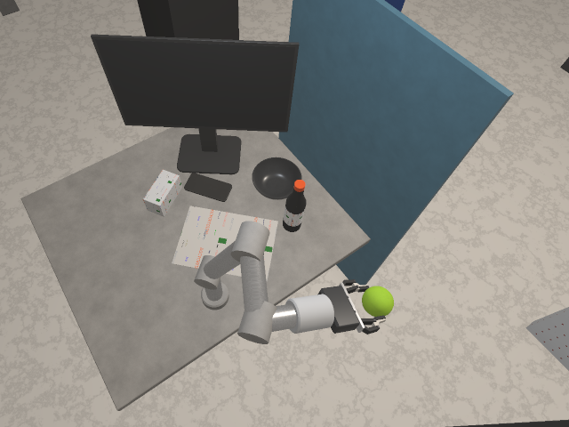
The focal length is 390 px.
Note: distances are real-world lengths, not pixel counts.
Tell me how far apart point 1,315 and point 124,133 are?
1292 millimetres

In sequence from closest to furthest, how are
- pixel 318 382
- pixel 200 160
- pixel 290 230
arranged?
pixel 290 230, pixel 200 160, pixel 318 382

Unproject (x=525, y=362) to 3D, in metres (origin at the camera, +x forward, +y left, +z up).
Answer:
(2.028, -1.176, -0.731)

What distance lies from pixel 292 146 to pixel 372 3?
0.873 m

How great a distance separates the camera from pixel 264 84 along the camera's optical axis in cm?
111.2

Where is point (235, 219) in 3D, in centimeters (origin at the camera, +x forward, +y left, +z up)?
(127.0, 16.3, -1.9)

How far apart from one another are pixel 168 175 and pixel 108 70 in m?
0.355

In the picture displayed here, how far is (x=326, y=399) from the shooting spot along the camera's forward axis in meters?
1.852

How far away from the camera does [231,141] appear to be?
4.650 ft

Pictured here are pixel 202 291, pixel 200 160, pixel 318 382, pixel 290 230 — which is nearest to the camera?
pixel 202 291

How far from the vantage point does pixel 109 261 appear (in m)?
1.160

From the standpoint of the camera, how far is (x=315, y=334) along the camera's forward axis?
1.998 m

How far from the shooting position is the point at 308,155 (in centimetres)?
183.3

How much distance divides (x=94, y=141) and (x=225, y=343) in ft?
5.154

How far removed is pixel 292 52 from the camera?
1022 mm

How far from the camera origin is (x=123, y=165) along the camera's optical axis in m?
1.341

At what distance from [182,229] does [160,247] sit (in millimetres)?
90

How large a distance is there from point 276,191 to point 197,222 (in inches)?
11.29

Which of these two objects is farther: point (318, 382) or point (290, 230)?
point (318, 382)

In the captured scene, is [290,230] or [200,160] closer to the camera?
[290,230]

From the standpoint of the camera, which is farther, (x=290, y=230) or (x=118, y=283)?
(x=290, y=230)

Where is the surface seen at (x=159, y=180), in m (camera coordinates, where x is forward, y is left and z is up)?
(1.238, 0.405, 0.108)

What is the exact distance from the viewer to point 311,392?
1861 mm
